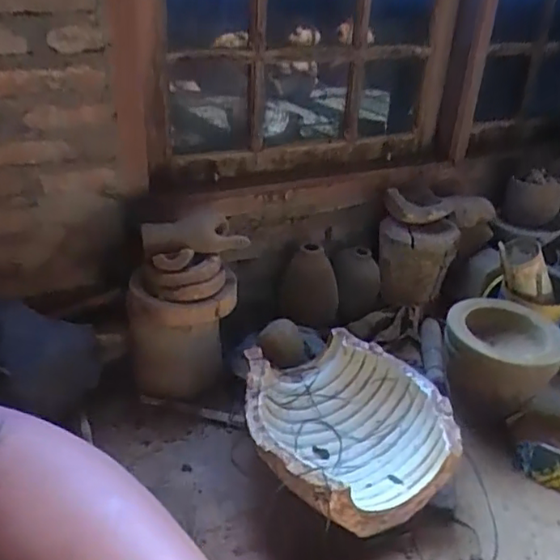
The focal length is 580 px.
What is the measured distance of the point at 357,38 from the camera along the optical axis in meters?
1.26

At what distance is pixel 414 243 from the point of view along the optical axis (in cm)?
126.2

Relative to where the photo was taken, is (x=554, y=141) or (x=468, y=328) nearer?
(x=468, y=328)

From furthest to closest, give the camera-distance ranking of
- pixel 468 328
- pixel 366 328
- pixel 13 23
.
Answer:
pixel 366 328
pixel 468 328
pixel 13 23

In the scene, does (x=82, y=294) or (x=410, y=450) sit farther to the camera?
(x=82, y=294)

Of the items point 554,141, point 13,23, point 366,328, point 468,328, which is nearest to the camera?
point 13,23

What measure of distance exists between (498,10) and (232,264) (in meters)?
0.79

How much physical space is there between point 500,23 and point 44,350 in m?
1.15

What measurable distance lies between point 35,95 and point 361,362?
726 mm

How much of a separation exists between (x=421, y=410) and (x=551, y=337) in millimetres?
278

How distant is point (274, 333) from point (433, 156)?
60.4 cm

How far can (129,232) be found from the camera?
3.874ft

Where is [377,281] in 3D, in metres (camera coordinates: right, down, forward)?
(0.226, 0.003, 1.343)

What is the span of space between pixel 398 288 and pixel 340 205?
237 mm

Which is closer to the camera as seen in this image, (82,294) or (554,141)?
(82,294)

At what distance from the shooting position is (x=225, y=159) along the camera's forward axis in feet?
4.18

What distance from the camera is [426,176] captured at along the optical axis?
4.414 ft

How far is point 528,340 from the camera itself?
1.07 meters

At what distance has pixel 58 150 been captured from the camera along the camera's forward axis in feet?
3.31

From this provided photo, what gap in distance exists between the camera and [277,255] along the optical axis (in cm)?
131.8

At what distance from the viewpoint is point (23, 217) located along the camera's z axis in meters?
1.06

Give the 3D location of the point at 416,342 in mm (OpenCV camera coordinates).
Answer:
(302, 139, 1284)

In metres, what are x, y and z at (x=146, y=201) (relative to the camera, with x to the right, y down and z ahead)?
(-0.271, -0.159, 1.171)
